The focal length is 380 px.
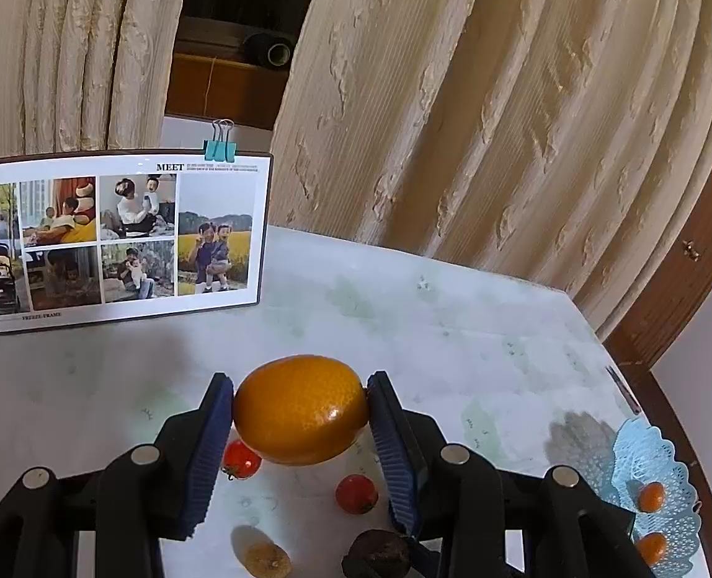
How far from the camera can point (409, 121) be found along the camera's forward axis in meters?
0.541

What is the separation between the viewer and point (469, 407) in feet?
1.179

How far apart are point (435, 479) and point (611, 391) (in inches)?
22.69

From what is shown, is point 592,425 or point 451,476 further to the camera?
point 592,425

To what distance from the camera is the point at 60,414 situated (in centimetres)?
19.9

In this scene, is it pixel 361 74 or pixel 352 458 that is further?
pixel 361 74

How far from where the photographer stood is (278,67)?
0.563 m

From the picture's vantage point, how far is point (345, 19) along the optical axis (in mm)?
493

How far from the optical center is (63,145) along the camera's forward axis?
41.0cm

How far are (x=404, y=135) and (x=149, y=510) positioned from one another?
0.586 metres

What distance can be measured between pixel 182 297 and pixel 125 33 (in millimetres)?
394

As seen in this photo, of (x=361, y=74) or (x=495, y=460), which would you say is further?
(x=361, y=74)

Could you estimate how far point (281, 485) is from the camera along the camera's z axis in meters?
0.236

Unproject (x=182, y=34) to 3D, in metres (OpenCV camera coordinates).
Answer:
(-0.311, -0.489, 0.549)

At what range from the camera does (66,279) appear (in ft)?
0.785

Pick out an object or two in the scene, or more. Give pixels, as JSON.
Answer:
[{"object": "blue mesh basket", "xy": [661, 495]}]

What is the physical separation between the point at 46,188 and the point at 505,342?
519mm

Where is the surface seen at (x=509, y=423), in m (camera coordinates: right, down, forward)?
(0.165, 0.139, 0.362)
